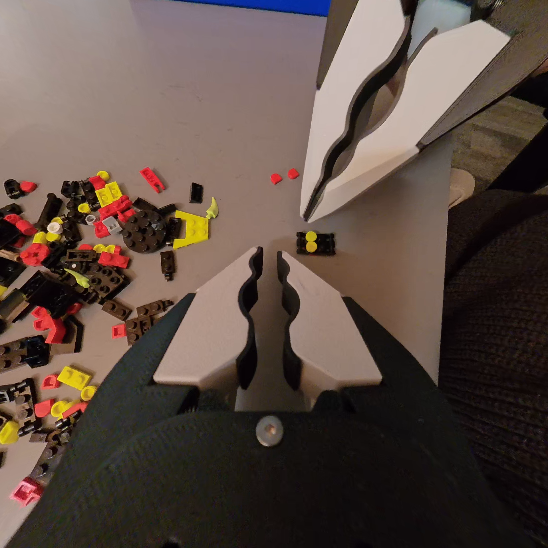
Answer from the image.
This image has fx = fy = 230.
Tell me how far it is between the grey table near (183,98) and the black round plate near (144,231). No need to be exact. Tell me briefly.
14 centimetres
Estimate the camera's range to the black round plate near (144,231). No need to be exact. Tell me briefly.
Somewhere near 16 centimetres.
how far past the surface at (129,453) is the surface at (257,409), depth-wise
No need to be exact. Tell me briefly.
Around 9 centimetres, I think.
Is the small black sub-assembly near (316,243) nearer the camera than the grey table near (183,98), or is it the reverse? Answer in a sentence.
The small black sub-assembly is in front.
At what distance from the camera does the yellow wedge plate near (192,229) appear? No need to be exact. Tell me briefly.
Roughly 17 centimetres from the viewpoint.
How far away from the viewer does the surface at (437,365) sit? No need to be exact. Answer in a sentence.
It's about 16 centimetres away.
